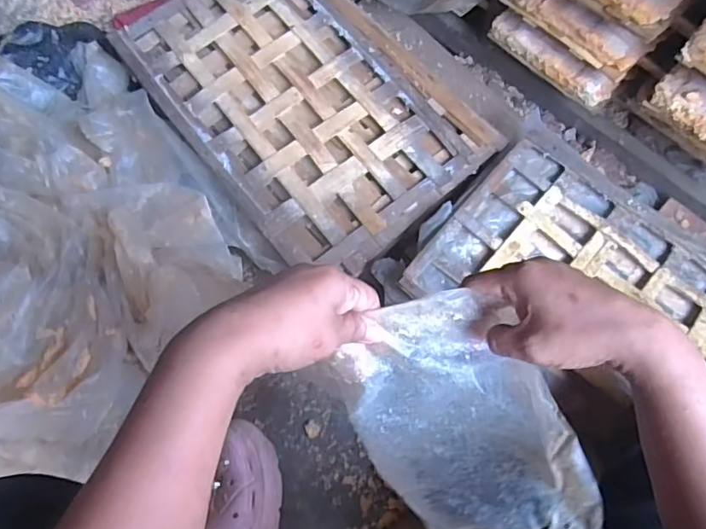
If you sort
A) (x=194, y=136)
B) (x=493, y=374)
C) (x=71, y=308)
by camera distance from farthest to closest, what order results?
(x=194, y=136) > (x=71, y=308) > (x=493, y=374)

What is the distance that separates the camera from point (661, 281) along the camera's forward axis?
72.5 centimetres

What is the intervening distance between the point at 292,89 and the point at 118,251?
1.196 feet

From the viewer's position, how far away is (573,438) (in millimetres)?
427

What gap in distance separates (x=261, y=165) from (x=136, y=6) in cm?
55.0

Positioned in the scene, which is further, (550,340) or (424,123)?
(424,123)

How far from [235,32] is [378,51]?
246 mm

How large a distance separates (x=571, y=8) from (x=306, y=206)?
48.0 centimetres

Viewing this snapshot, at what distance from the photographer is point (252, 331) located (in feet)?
0.998

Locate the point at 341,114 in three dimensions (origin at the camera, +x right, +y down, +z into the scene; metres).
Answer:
(-0.016, -0.235, 0.835)

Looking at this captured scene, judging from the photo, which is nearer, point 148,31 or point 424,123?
point 424,123

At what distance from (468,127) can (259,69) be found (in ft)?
1.156

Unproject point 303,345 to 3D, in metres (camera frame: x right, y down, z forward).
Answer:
(-0.029, 0.048, 0.319)

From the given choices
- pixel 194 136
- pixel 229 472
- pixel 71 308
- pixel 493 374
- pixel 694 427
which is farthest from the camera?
pixel 194 136

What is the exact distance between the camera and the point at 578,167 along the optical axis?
789 millimetres

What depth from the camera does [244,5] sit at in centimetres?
91.1

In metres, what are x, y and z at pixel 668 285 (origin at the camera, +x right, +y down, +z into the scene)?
(0.442, 0.029, 0.727)

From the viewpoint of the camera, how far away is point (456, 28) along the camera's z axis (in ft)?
3.278

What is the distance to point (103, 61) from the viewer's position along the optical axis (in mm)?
972

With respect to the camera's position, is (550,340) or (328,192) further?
(328,192)

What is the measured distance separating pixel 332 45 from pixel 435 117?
0.215m

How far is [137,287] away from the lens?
711mm

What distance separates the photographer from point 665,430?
1.014 ft
